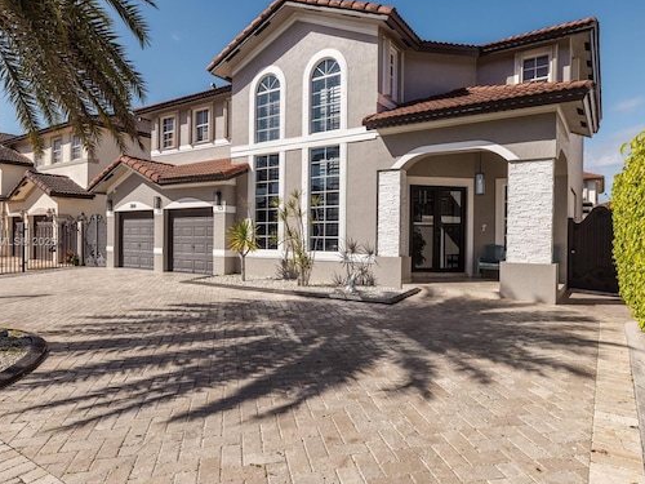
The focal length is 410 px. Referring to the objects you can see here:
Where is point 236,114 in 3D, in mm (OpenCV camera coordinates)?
(-3454, -5109, 16258)

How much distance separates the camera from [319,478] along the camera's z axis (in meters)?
3.17

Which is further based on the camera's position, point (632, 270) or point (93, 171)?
point (93, 171)

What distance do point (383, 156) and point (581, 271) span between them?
23.5 feet

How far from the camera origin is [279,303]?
10.6 metres

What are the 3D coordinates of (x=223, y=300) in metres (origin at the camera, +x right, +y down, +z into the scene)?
(-2.69, 1.57, 11.00)

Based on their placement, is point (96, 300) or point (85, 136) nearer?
point (85, 136)

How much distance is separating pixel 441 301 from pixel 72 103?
9.26 metres

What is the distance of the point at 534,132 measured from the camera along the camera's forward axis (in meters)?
10.7

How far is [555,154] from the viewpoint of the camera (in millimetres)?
10497

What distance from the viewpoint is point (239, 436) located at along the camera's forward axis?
377cm

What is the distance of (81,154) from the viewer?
24211 mm

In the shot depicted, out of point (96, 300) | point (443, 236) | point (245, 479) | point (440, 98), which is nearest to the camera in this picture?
point (245, 479)

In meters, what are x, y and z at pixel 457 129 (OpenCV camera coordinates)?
(3.77, -3.15, 11.70)

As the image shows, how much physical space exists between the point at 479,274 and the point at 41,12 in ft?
47.3

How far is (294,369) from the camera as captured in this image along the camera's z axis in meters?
5.56

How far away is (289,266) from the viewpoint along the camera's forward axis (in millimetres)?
14584

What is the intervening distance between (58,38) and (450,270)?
13835 mm

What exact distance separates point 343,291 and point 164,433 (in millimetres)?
8290

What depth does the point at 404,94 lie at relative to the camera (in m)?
15.0

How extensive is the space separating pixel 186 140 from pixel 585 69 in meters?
16.9

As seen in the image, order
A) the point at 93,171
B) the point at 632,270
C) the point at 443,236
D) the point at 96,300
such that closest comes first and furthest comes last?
the point at 632,270
the point at 96,300
the point at 443,236
the point at 93,171
